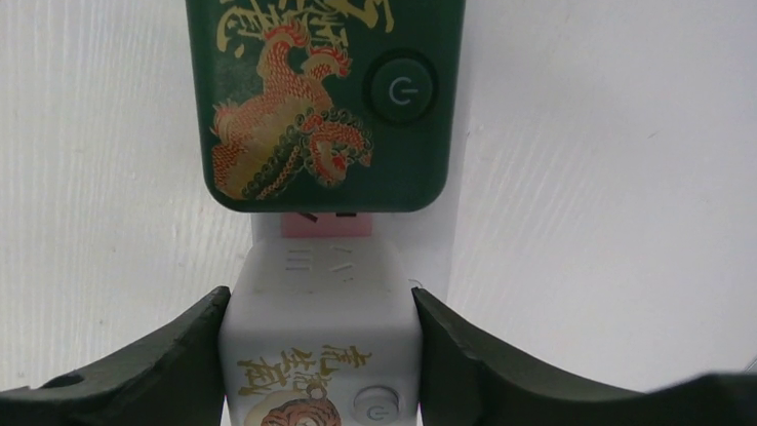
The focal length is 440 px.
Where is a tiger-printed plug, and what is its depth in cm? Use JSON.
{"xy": [321, 336], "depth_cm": 11.2}
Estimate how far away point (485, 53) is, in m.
0.170
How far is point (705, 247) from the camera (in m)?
0.204
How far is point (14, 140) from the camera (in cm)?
18.5
